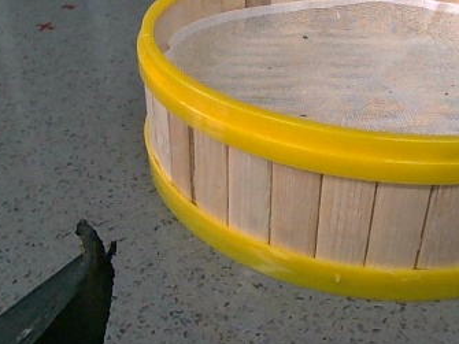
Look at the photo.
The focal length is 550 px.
I need to move sideways to line up with the steamer basket located at (x=339, y=210), and the move is 0.3 inches to the right.
The left/right displacement of the pale woven cloth liner located at (x=391, y=60) relative to the tool tip is 2.0 inches to the right.
